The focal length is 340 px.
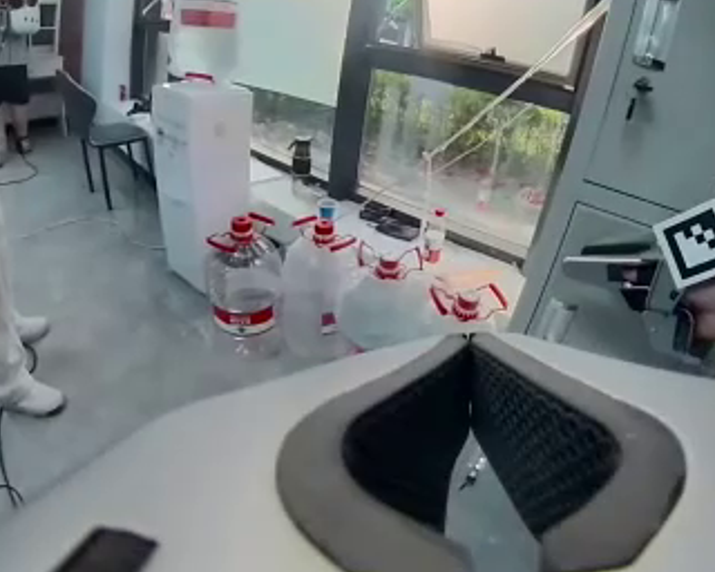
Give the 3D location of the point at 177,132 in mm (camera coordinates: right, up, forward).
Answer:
(-672, 494, 1118)

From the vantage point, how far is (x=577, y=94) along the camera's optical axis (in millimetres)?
766

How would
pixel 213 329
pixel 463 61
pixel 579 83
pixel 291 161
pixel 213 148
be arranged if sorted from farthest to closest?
pixel 291 161
pixel 213 329
pixel 213 148
pixel 463 61
pixel 579 83

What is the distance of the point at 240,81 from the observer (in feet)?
5.717

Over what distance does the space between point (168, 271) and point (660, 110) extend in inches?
71.39

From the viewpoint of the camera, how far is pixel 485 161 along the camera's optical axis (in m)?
1.173

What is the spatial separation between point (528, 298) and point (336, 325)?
0.761 metres

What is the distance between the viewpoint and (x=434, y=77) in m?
1.042

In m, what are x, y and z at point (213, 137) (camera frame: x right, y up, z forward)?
(-0.545, 0.496, 1.149)

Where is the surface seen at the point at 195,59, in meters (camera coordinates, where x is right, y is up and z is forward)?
(-0.625, 0.735, 1.013)

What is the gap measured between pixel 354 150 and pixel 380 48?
46.6 centimetres

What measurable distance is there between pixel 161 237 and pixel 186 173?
0.715 m

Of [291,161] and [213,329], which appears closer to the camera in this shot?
[213,329]

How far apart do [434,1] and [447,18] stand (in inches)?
3.79

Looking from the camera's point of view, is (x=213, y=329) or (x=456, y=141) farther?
(x=213, y=329)

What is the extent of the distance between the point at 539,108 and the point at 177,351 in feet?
5.162

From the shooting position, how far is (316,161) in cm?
161.2

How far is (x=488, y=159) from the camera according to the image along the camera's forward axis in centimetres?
116.5

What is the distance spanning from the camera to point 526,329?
1.703ft

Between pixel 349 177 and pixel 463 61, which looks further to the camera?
pixel 349 177

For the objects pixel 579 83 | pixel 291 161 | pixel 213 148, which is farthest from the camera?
pixel 291 161

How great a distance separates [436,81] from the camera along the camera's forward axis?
3.448ft

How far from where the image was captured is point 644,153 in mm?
288
